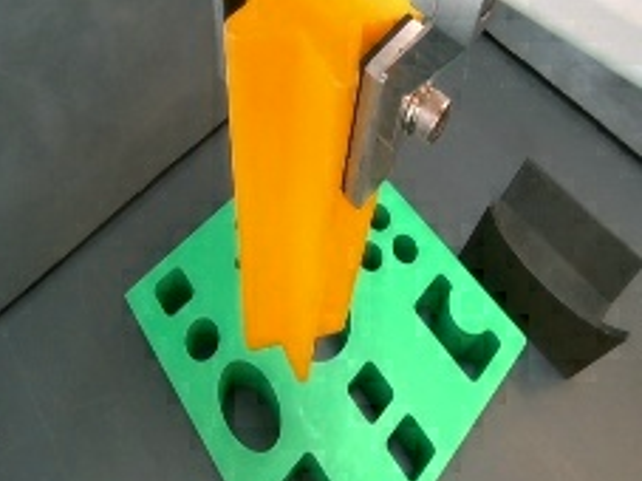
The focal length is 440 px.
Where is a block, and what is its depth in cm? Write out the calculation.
Position in the image: (337, 462)
Edge pixels: (214, 460), (451, 254)
Apparent span = sqrt((451 - 214)^2 + (460 - 254)^2) = 314 px
True span: about 22.9 cm
Depth = focal length * true span / apparent span = 440 * 22.9 / 314 = 32.1 cm
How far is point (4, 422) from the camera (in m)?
0.363
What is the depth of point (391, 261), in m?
0.375
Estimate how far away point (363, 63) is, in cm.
11.5
